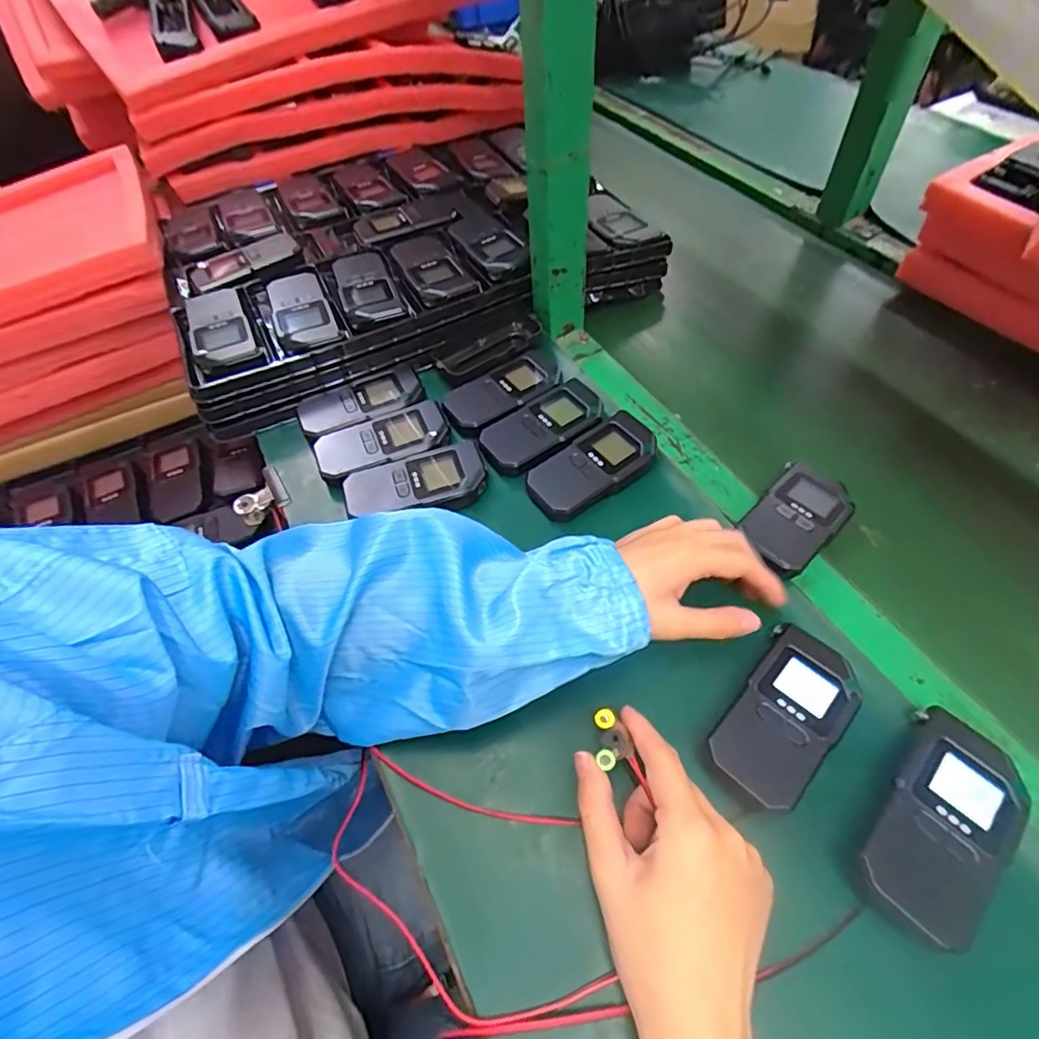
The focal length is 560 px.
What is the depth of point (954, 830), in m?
0.291
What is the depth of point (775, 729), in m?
0.327
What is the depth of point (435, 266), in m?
0.579
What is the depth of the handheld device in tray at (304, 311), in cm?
55.3
